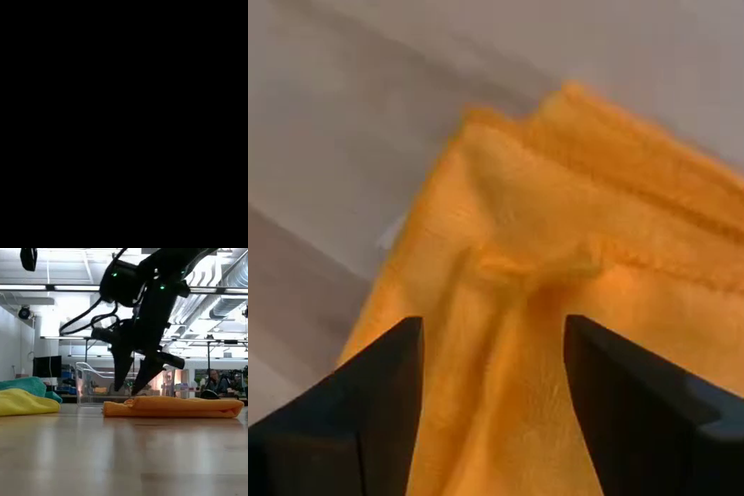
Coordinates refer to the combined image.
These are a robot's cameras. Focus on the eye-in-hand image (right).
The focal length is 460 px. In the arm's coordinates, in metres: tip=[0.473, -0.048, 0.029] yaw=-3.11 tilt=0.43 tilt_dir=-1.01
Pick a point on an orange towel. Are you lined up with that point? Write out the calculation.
Orange towel: at (661, 326)
Going straight down, the gripper lands at: (511, 321)
Offset right in the image ≈ 0.041 m
Offset up in the image ≈ 0.000 m
Image right, in the arm's axes = (cos(yaw), sin(yaw)) = (cos(-3.11), sin(-3.11)) = (-1.000, -0.032)
Image up, in the arm's axes = (-sin(yaw), cos(yaw)) = (0.032, -1.000)
Move = offset right × image right + offset up × image up = 0.041 × (-1.000, -0.032) + 0.000 × (0.032, -1.000) = (-0.041, -0.001) m
Target = tip + move = (0.473, -0.048) + (-0.041, -0.001) = (0.432, -0.049) m
Distance to move = √((-0.041)² + (-0.001)²) = 0.041 m
Lined up (within 0.02 m)? 0.041 ≥ 0.02, so no
